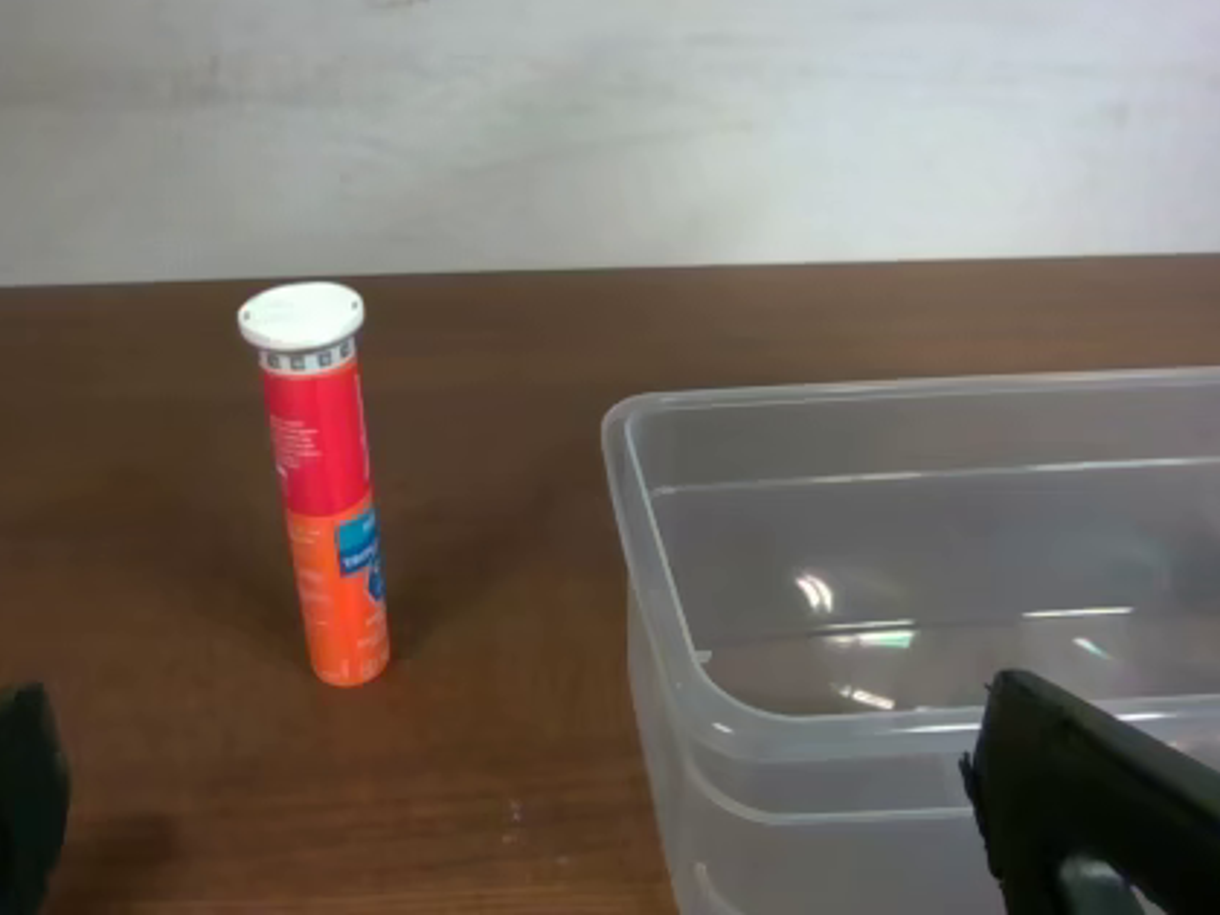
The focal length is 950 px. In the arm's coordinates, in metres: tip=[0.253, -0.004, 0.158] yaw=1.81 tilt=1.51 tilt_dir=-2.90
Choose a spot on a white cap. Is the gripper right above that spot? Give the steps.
White cap: at (297, 318)
Spot straight below the gripper: below the image
Error right in the image ≈ -0.064 m
Error up in the image ≈ 0.172 m
Image right, in the arm's axes = (cos(yaw), sin(yaw)) = (cos(1.81), sin(1.81)) = (-0.237, 0.972)
Image up, in the arm's axes = (-sin(yaw), cos(yaw)) = (-0.972, -0.237)
Move = error right · image right + error up · image up = -0.064 · (-0.237, 0.972) + 0.172 · (-0.972, -0.237) = (-0.152, -0.103) m
New position = tip + move = (0.253, -0.004) + (-0.152, -0.103) = (0.101, -0.107) m
Distance to move = √((-0.152)² + (-0.103)²) = 0.184 m
Lined up (within 0.02 m)? 0.184 ≥ 0.02, so no
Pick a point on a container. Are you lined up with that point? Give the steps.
Container: at (904, 535)
Spot straight below the gripper: below the image
Error right in the image ≈ 0.129 m
Error up in the image ≈ 0.191 m
Image right, in the arm's axes = (cos(yaw), sin(yaw)) = (cos(1.81), sin(1.81)) = (-0.237, 0.972)
Image up, in the arm's axes = (-sin(yaw), cos(yaw)) = (-0.972, -0.237)
Move = error right · image right + error up · image up = 0.129 · (-0.237, 0.972) + 0.191 · (-0.972, -0.237) = (-0.216, 0.080) m
New position = tip + move = (0.253, -0.004) + (-0.216, 0.080) = (0.037, 0.076) m
Distance to move = √((-0.216)² + 0.080²) = 0.230 m
Lined up (within 0.02 m)? 0.230 ≥ 0.02, so no
